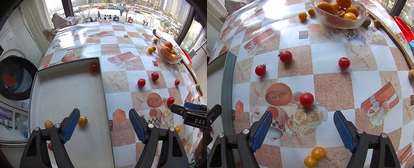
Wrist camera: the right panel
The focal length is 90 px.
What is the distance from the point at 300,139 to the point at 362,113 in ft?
0.370

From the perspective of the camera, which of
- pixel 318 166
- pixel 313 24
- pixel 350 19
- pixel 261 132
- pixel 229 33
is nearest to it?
pixel 261 132

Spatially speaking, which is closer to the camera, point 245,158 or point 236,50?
point 245,158

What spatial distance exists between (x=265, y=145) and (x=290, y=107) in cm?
9.6

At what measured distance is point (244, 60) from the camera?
0.615 feet

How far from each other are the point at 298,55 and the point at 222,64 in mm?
246

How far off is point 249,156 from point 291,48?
0.609 ft

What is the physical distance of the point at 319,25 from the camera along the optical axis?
0.616ft

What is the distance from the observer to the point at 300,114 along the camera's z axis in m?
0.148

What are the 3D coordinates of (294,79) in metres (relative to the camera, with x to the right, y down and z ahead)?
(-0.028, -0.008, 0.163)

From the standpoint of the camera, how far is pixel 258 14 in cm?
23.3

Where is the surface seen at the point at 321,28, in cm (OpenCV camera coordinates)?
(2.7, -12.6, 18.5)

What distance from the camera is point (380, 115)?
13.3 centimetres

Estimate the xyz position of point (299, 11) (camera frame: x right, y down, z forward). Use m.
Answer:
(-0.025, -0.203, 0.207)

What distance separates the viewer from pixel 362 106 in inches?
5.55

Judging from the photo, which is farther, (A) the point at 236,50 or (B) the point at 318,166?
(A) the point at 236,50

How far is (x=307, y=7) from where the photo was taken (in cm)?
21.0

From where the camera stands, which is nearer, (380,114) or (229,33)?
(380,114)

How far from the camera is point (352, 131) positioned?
72mm

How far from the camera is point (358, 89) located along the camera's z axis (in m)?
0.148

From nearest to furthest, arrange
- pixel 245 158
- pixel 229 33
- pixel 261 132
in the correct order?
pixel 245 158
pixel 261 132
pixel 229 33

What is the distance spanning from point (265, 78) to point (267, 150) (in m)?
0.145

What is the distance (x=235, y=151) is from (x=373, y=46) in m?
0.400
